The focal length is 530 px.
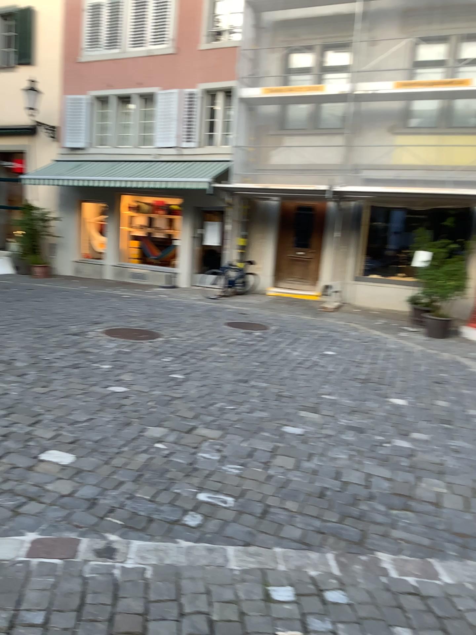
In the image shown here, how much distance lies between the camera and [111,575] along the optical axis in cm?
205

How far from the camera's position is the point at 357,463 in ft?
11.0

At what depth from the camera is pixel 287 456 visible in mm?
3375

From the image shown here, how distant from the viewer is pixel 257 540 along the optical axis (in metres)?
2.41

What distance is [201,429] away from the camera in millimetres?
3719

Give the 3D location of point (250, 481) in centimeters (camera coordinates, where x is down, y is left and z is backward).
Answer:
(97, -8, -299)

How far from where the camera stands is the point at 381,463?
3.40 m

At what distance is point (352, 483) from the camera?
121 inches

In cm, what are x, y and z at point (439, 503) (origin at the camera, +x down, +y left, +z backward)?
(108, -113, -294)

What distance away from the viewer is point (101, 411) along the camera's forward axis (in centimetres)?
384

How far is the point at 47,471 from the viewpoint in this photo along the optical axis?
287 cm

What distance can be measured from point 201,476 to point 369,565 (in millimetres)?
1057

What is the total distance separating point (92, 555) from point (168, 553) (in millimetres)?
317

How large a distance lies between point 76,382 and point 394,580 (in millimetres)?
3095

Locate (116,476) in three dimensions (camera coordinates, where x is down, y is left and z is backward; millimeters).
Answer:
(909, 662, -2885)

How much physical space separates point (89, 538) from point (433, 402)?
12.0ft
